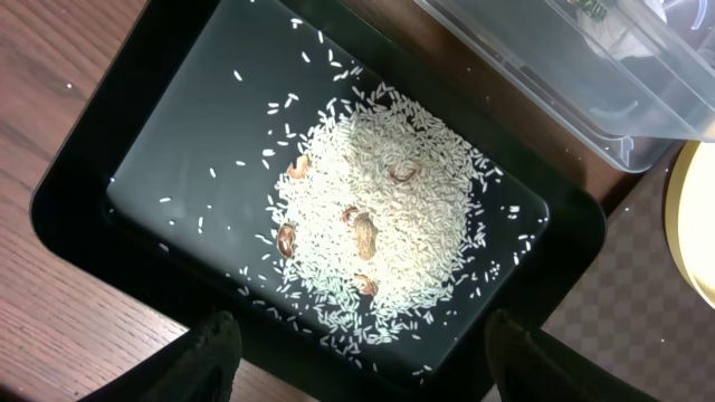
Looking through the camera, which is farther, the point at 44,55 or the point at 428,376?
the point at 428,376

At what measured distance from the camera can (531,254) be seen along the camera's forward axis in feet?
0.81

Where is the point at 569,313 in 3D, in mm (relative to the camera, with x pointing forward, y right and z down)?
(258, 149, 80)

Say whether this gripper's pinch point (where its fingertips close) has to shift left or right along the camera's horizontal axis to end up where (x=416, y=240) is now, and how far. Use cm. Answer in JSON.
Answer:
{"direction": "right", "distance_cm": 3.7}

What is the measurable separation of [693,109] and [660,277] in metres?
0.15

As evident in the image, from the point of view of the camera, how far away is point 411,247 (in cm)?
23.6

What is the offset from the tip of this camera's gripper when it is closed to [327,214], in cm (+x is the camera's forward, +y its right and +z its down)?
(13.3, -2.0, -2.5)

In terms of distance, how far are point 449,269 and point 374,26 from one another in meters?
0.16

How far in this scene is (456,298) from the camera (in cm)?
24.8

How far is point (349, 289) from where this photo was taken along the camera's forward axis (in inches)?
9.45

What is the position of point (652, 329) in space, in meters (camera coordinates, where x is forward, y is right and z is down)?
(0.266, 0.217, 0.095)

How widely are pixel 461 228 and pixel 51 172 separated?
0.23 meters

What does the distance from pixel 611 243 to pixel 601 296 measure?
1.54 inches

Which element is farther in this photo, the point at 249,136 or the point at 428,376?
the point at 428,376

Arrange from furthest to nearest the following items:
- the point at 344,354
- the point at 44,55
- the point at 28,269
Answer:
1. the point at 28,269
2. the point at 44,55
3. the point at 344,354

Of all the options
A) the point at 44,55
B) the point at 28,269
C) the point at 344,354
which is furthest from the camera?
the point at 28,269

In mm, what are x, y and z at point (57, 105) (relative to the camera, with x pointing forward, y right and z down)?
(209, -177, -56)

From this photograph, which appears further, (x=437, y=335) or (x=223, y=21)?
(x=437, y=335)

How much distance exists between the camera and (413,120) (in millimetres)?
224

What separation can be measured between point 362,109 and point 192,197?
4.59 inches

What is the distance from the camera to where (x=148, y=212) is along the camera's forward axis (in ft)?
0.73

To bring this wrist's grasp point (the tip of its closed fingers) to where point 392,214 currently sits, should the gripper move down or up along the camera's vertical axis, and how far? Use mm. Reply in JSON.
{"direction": "up", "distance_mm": 25}

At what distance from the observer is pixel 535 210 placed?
24.2cm

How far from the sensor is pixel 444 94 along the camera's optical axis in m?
0.21

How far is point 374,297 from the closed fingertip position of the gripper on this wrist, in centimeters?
15.1

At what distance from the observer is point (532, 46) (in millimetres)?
217
